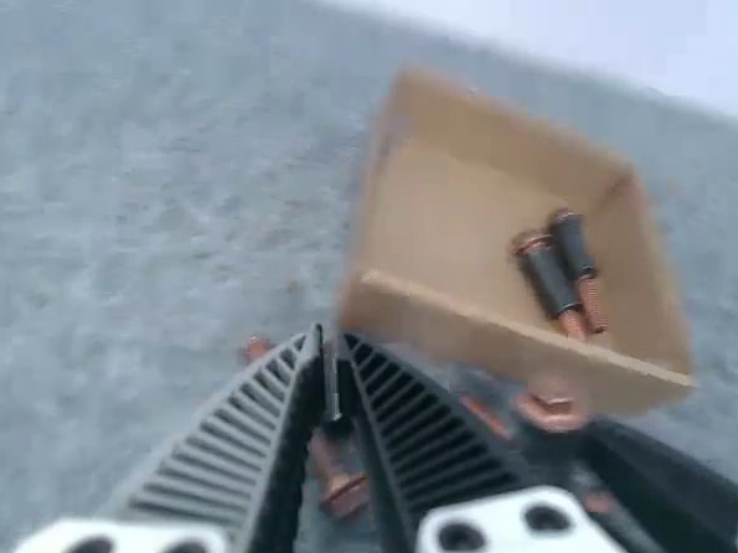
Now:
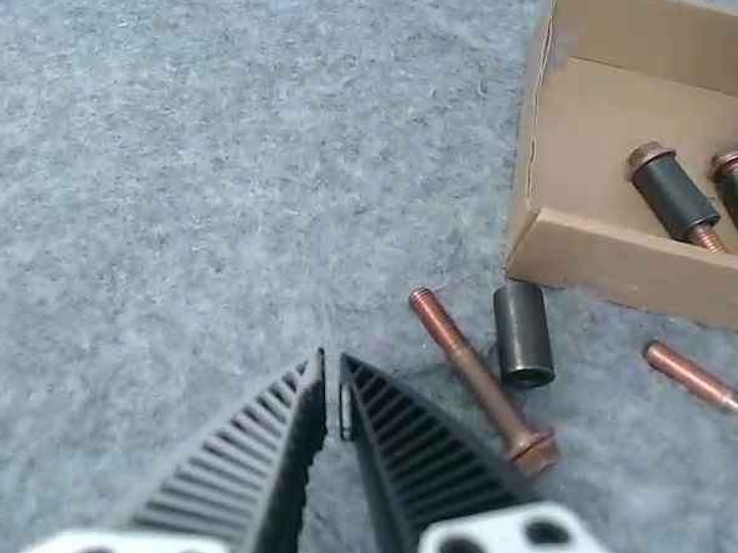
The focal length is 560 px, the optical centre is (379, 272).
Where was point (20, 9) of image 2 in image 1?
out of view
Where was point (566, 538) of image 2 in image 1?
on the gripper
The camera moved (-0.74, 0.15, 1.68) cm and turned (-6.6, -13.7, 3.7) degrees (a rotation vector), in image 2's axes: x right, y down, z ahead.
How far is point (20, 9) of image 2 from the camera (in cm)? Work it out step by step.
Match in image 1: out of view, so can't triangulate
Depth by eye ≈ 22.3 cm
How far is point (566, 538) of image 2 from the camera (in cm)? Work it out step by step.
Match in image 1: it moves with the camera, so can't triangulate
Depth by eye ≈ 7.4 cm
